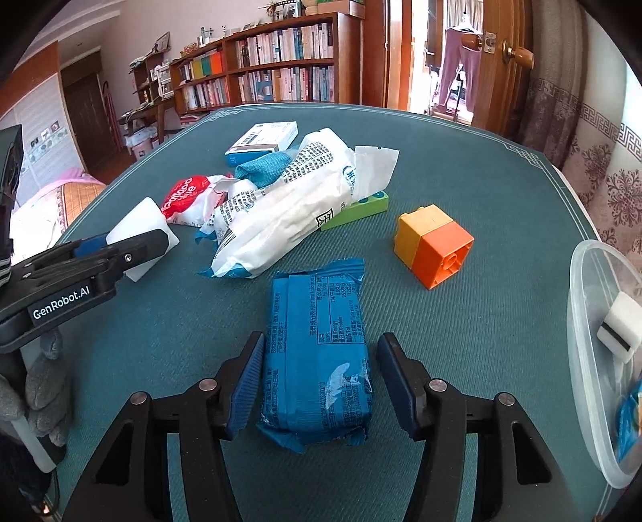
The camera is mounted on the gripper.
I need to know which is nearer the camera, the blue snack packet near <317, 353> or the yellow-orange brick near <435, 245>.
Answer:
blue snack packet
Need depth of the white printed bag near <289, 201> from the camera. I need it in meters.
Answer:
0.14
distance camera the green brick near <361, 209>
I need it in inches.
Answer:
7
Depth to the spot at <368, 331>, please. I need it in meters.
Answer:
0.13
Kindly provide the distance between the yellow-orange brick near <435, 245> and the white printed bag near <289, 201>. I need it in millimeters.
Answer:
86
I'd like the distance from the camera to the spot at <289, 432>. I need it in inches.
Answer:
3
